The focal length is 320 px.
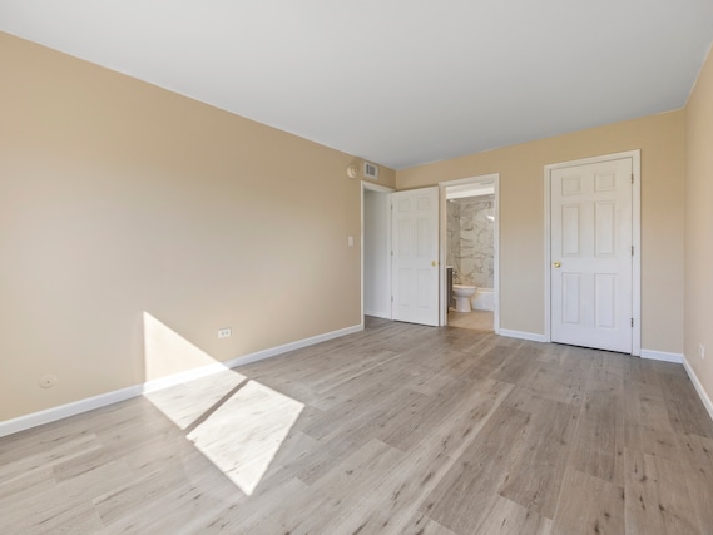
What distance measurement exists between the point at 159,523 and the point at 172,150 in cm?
257

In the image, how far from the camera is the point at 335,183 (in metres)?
4.17

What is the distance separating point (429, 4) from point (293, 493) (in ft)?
8.70

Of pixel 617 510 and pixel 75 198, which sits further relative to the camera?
pixel 75 198

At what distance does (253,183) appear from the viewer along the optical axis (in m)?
3.23

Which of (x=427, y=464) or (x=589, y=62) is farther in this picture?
(x=589, y=62)

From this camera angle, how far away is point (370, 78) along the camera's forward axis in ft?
8.22

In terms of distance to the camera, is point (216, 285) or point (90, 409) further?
point (216, 285)

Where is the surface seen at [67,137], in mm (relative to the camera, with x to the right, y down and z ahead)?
(-2013, -905, 2136)

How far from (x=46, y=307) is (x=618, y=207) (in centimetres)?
516

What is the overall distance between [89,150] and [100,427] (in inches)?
75.4

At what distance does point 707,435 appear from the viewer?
1.93 meters

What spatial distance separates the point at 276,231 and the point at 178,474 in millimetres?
2370

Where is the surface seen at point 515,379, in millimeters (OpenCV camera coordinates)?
(1390, 978, 2803)

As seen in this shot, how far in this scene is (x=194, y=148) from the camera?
2.78 meters

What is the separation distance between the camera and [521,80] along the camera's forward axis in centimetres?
257

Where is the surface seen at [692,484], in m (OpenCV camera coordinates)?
(1.58, 1.02, 1.53)

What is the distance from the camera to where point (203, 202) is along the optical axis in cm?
285

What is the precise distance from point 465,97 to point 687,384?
120 inches

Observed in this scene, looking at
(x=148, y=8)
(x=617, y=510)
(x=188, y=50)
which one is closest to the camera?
(x=617, y=510)

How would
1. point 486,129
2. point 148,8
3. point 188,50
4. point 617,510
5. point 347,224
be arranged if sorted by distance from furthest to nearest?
point 347,224 → point 486,129 → point 188,50 → point 148,8 → point 617,510

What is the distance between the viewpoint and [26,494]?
1.45m

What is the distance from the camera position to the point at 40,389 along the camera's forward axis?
6.72 feet
